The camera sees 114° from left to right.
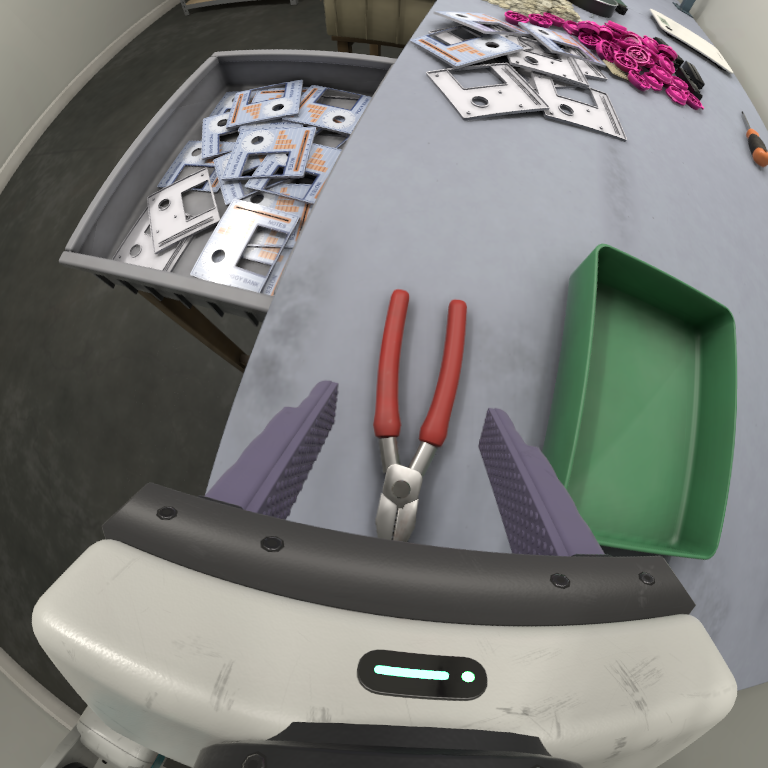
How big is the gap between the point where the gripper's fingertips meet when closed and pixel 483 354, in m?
0.087

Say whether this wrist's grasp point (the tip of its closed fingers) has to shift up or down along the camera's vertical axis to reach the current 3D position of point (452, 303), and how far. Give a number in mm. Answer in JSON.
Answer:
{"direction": "up", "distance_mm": 72}

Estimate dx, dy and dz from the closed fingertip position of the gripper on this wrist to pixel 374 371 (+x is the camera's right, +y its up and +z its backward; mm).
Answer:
(-21, 25, -51)

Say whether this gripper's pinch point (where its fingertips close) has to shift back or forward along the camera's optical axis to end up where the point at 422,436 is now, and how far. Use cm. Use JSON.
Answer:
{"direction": "forward", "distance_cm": 3.0}

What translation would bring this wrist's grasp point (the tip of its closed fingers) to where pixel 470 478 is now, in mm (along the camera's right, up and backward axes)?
(43, -45, -37)

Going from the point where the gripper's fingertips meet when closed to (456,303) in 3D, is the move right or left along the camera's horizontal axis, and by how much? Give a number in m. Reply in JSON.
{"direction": "right", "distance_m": 0.035}

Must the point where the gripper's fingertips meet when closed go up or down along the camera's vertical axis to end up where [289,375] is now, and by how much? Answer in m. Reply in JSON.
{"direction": "up", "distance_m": 0.023}

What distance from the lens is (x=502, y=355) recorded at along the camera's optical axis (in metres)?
0.262

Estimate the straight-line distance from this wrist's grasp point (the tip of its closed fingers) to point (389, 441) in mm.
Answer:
36

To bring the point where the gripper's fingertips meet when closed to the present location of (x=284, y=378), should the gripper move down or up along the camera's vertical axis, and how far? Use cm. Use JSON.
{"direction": "up", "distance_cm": 2.1}

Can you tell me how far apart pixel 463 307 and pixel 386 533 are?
0.156 m

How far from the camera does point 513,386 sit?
0.258 meters

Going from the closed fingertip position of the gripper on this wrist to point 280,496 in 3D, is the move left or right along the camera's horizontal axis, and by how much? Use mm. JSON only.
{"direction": "left", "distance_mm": 46}

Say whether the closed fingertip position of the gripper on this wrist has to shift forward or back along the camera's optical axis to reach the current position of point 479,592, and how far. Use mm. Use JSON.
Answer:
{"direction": "back", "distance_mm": 144}

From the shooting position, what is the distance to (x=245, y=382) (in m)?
0.255

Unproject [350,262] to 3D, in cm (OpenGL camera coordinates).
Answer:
(-2.5, 9.0, -27.6)

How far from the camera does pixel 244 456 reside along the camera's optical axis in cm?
11.7

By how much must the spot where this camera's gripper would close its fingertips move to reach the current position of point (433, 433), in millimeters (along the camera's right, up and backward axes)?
(16, -13, -27)

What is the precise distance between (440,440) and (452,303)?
0.308 feet
